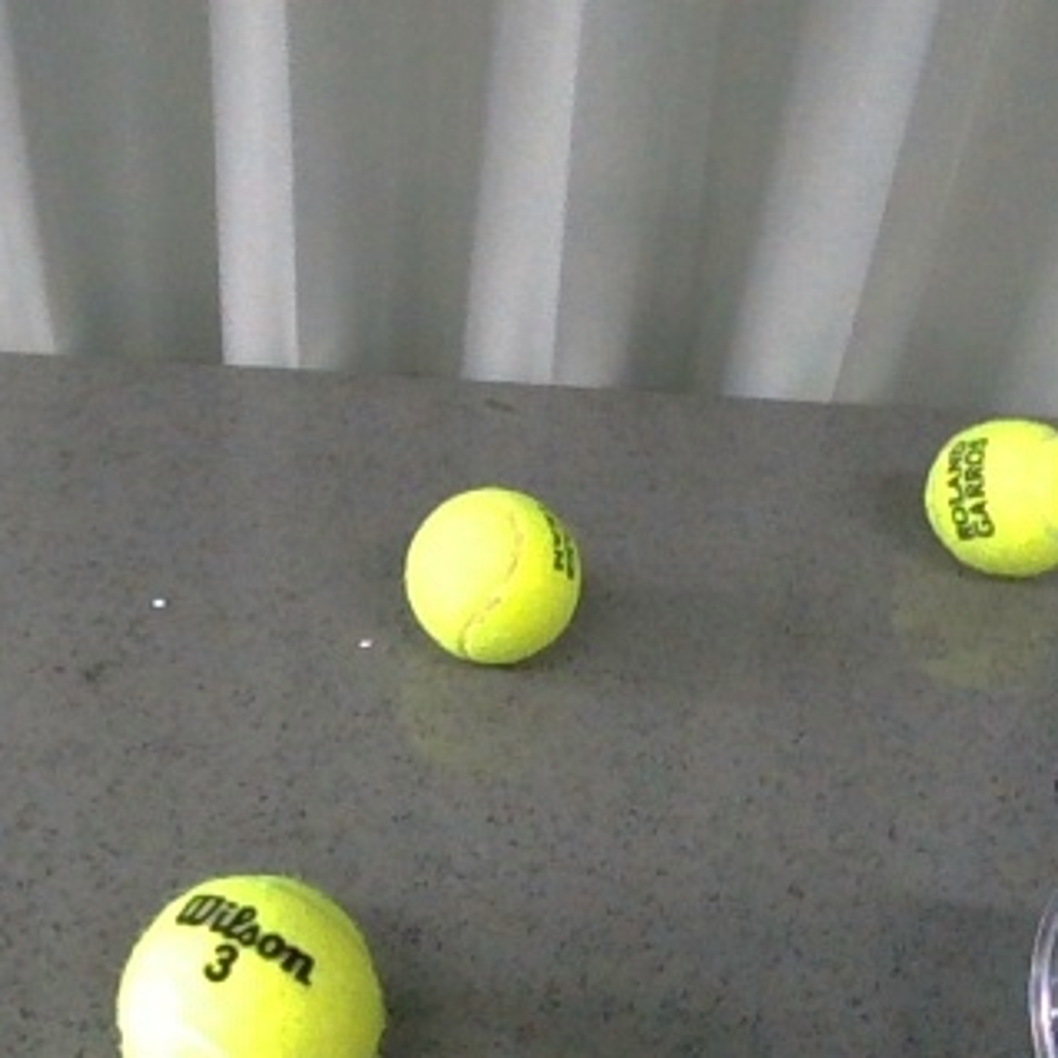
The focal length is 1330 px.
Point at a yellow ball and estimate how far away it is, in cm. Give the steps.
Location: (250, 1013)
Edge pixels: (117, 1016), (383, 1016)
Span in pixels = 383 - 117 = 266 px
Physical span ≈ 6.8 cm
Distance from the camera = focal length · physical span / span in pixels = 1330 · 6.8 / 266 = 34.0 cm
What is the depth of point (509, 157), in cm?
65.9
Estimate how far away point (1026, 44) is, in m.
0.628
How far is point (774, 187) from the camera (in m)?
0.668
